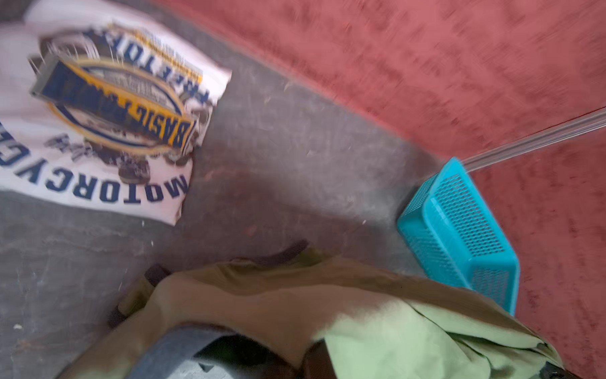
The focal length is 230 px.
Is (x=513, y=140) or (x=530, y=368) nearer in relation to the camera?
(x=530, y=368)

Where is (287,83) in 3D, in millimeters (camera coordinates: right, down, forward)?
(-37, -231, 525)

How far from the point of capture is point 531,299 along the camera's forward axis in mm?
632

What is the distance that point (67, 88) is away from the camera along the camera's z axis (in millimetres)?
282

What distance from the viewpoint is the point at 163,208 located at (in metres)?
0.302

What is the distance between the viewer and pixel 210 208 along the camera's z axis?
363 mm

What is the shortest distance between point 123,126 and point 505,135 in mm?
958

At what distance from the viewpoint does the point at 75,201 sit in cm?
26.7

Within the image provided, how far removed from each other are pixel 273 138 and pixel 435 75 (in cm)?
39.9

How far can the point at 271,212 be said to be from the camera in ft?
1.368

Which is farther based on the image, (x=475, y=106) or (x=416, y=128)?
(x=416, y=128)

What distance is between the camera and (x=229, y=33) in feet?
1.558

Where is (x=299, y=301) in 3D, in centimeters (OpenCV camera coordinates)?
(-0.2, 4.4, 9.6)

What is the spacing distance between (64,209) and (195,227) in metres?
0.152

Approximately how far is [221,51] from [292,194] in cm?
30.8

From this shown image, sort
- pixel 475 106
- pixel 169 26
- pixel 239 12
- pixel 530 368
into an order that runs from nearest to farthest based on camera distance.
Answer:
pixel 530 368
pixel 169 26
pixel 239 12
pixel 475 106

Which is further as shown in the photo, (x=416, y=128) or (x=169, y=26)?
(x=416, y=128)

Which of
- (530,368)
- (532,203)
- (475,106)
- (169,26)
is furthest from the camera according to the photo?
(532,203)

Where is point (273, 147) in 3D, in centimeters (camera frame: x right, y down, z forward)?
(-6.0, -7.9, 45.7)

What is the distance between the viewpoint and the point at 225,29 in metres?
0.472

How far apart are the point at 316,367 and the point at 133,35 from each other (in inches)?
17.79

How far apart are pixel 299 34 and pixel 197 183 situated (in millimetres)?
354

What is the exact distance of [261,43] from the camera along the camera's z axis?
1.629ft
